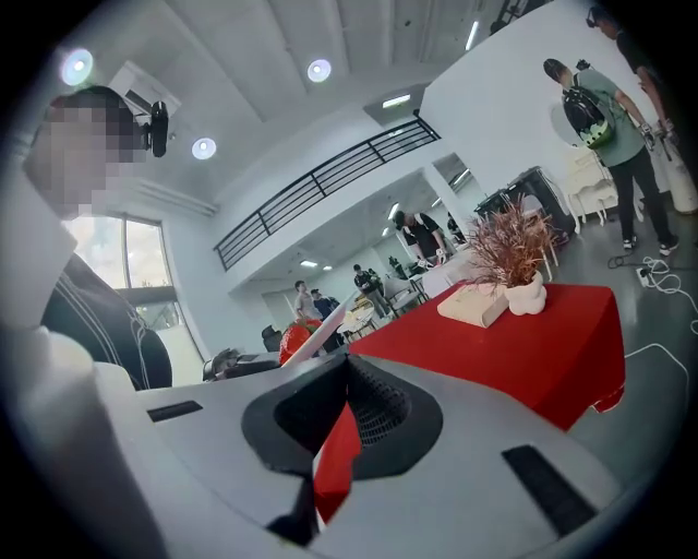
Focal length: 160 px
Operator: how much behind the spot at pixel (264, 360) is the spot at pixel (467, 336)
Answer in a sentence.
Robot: Along the optical axis, the spot at pixel (467, 336) lies beyond the spot at pixel (264, 360) by 0.16 metres.
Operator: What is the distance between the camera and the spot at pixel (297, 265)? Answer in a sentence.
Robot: The range from the camera to the spot at pixel (297, 265) is 5.08 metres.
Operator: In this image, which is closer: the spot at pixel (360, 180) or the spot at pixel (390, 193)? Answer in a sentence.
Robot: Between the spot at pixel (360, 180) and the spot at pixel (390, 193), the one that comes first in depth is the spot at pixel (360, 180).
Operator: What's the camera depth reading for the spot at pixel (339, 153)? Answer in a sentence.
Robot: The spot at pixel (339, 153) has a depth from the camera of 3.21 metres.
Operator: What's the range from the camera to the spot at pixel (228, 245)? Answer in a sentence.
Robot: The spot at pixel (228, 245) sits 3.50 metres from the camera.
